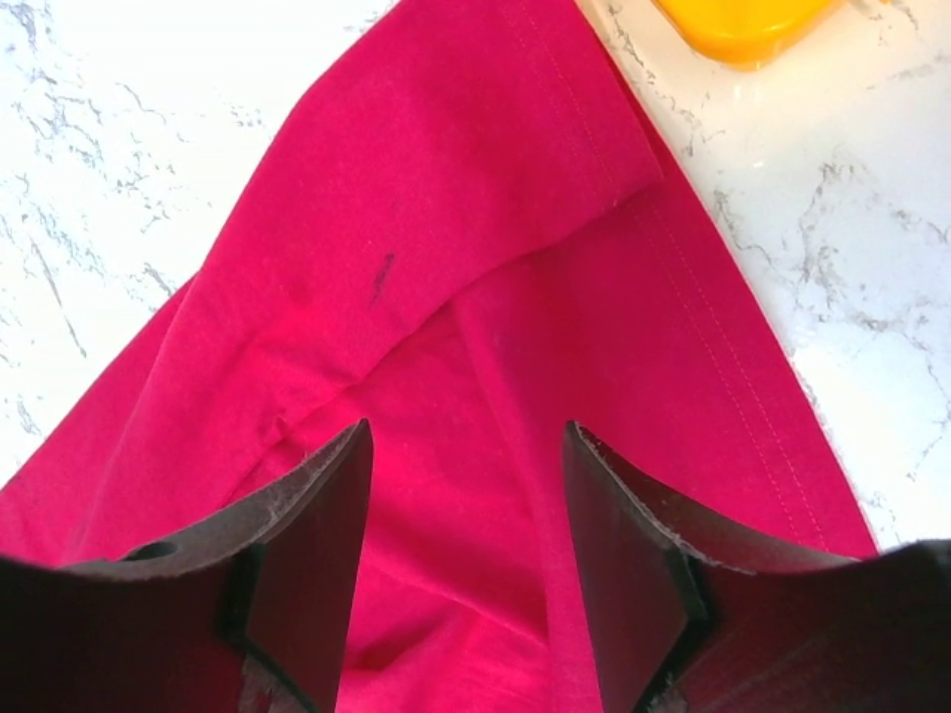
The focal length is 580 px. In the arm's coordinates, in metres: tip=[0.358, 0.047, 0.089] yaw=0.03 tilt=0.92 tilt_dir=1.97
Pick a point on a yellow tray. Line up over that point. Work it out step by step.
Yellow tray: pixel (740, 33)
Spot straight below the gripper: (535, 414)
Offset right in the picture ≈ 0.065 m
Offset up in the picture ≈ 0.093 m
Picture right, in the arm's axes = (cos(yaw), sin(yaw)) = (cos(0.03), sin(0.03)) = (1.000, 0.030)
Picture up, in the arm's axes = (-sin(yaw), cos(yaw)) = (-0.030, 1.000)
Move = offset right * picture right + offset up * picture up = 0.065 * (1.000, 0.030) + 0.093 * (-0.030, 1.000) = (0.062, 0.095) m
Goal = tip + move = (0.358, 0.047) + (0.062, 0.095) = (0.420, 0.142) m
Length of the move = sqrt(0.062^2 + 0.095^2) = 0.113 m
Lined up already (within 0.02 m)? 0.113 >= 0.02, so no
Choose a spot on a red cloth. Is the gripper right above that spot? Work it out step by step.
Red cloth: pixel (467, 256)
Spot straight below the gripper: (535, 414)
Offset right in the picture ≈ -0.024 m
Offset up in the picture ≈ 0.055 m
Picture right, in the arm's axes = (cos(yaw), sin(yaw)) = (cos(0.03), sin(0.03)) = (1.000, 0.030)
Picture up, in the arm's axes = (-sin(yaw), cos(yaw)) = (-0.030, 1.000)
Move = offset right * picture right + offset up * picture up = -0.024 * (1.000, 0.030) + 0.055 * (-0.030, 1.000) = (-0.026, 0.054) m
Goal = tip + move = (0.358, 0.047) + (-0.026, 0.054) = (0.332, 0.101) m
Length of the move = sqrt((-0.026)^2 + 0.054^2) = 0.060 m
Lined up (within 0.02 m)? 0.060 >= 0.02, so no
